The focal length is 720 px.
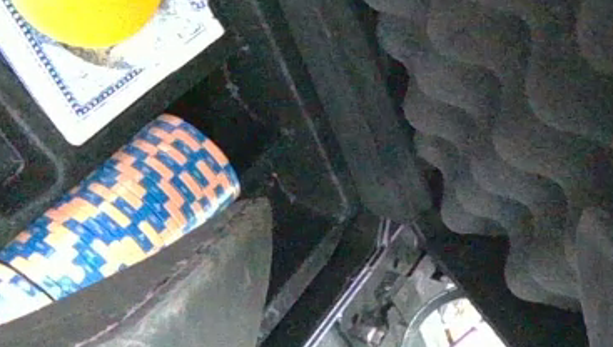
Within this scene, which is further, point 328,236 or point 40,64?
point 328,236

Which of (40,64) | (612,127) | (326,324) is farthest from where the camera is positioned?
(326,324)

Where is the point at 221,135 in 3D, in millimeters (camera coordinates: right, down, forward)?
(-32, -15, 292)

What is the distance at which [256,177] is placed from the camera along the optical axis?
0.996 ft

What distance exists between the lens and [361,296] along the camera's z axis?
38.2 centimetres

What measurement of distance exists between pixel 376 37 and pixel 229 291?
0.510 ft

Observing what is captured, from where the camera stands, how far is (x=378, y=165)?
0.958 ft

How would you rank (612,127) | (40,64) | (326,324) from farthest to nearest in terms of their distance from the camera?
1. (326,324)
2. (40,64)
3. (612,127)

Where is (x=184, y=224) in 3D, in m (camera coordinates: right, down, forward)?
(-0.037, 0.016, 0.238)

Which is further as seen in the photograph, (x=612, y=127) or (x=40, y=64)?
(x=40, y=64)

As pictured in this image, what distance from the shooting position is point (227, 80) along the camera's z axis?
0.291 metres

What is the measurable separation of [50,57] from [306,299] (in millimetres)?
139

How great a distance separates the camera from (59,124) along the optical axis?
0.228 metres

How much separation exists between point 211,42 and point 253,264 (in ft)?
0.446

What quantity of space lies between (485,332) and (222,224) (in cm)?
41.5

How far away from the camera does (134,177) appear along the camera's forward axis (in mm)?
233

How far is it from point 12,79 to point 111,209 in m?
0.046

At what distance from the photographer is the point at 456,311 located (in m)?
0.467

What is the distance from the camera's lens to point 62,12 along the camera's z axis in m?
0.208

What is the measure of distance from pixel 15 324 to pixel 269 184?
22.5cm

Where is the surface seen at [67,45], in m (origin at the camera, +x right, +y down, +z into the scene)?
(-0.068, -0.038, 0.223)

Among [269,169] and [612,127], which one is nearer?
[612,127]

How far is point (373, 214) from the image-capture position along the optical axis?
313 millimetres
